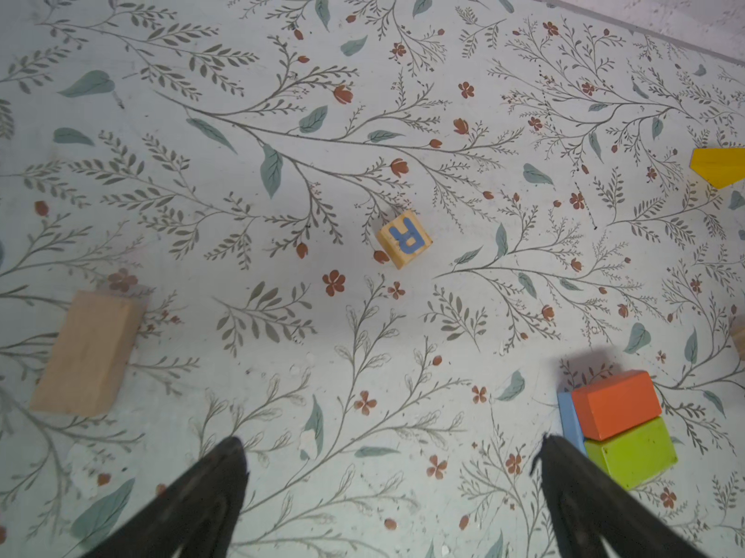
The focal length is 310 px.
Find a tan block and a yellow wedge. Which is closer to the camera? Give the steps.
Tan block: pixel (87, 352), depth ≈ 17.0 cm
Yellow wedge: pixel (728, 164), depth ≈ 32.7 cm
Depths: 17.0 < 32.7
Closer: tan block
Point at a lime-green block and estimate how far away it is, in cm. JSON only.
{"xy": [632, 451], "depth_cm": 21.3}
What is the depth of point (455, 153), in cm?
27.5
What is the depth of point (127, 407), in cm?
18.0
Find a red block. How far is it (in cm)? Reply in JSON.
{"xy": [614, 403], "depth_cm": 21.9}
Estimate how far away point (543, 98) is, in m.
0.316
